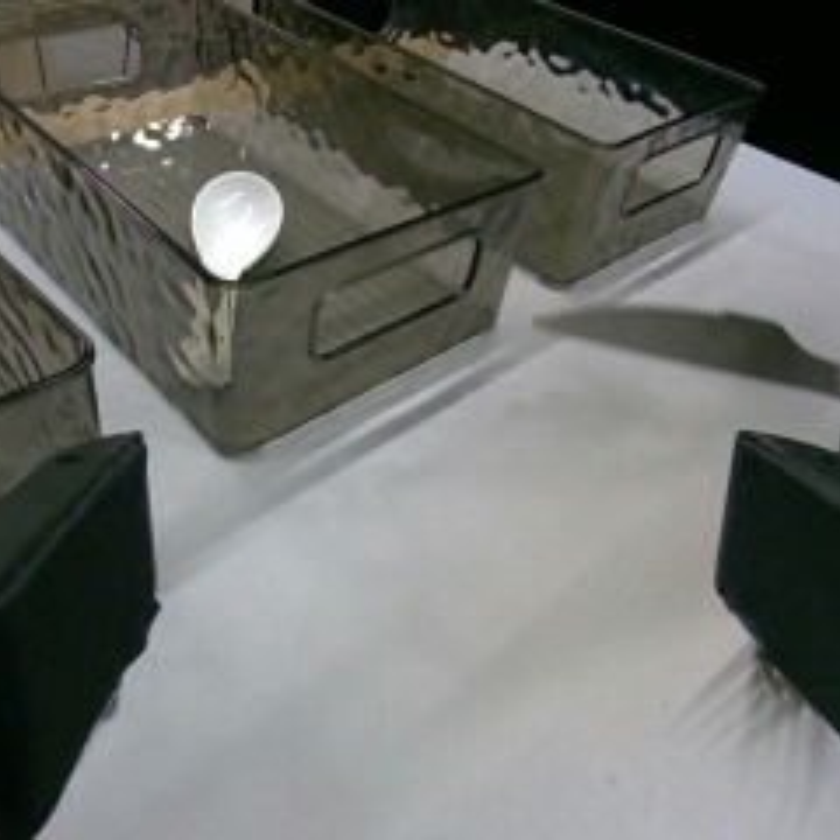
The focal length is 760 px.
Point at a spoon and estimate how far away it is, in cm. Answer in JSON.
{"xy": [236, 204], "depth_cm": 36.1}
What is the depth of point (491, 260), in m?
0.31
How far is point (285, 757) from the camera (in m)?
0.20
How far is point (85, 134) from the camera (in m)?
0.43
